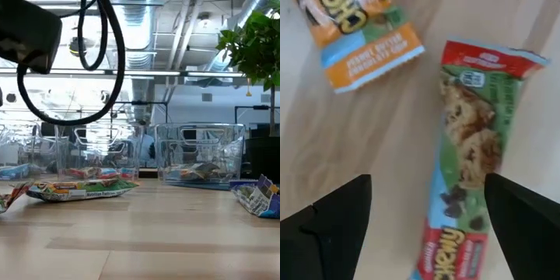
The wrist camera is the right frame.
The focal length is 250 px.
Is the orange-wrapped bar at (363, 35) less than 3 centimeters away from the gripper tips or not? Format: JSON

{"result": false}

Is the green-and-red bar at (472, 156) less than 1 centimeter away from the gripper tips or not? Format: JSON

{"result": false}

